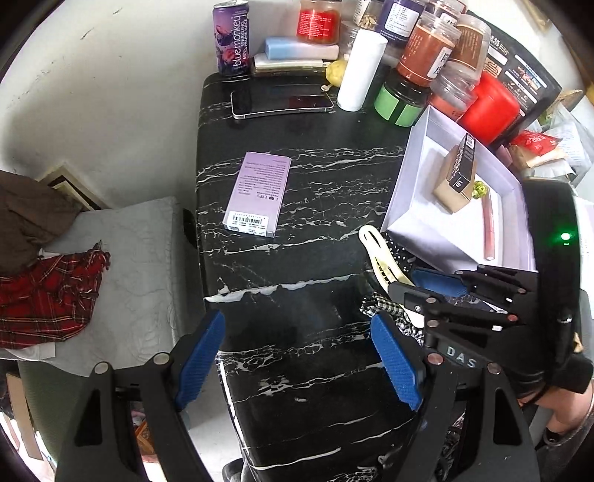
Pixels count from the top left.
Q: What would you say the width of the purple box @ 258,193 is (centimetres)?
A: 5.0
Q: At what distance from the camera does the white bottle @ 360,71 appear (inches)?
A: 8.5
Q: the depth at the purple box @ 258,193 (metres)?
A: 0.213
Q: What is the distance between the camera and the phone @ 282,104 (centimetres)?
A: 27.1
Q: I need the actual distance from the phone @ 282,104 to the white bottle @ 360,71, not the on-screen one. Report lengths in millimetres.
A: 118
